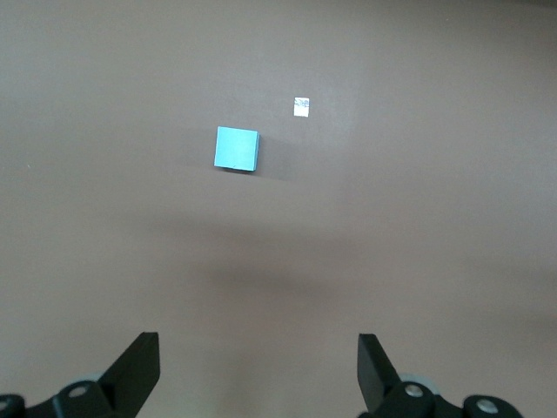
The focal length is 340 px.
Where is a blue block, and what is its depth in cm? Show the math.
Position in the image: (237, 144)
Edge pixels: (216, 146), (257, 151)
Size in pixels = √((257 - 216)² + (151 - 146)²) = 41 px
Real size ≈ 6.5 cm
Depth = focal length × real size / size in pixels = 340 × 6.5 / 41 = 53.9 cm
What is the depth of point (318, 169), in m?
0.579
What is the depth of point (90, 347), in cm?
63.2
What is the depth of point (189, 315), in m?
0.621
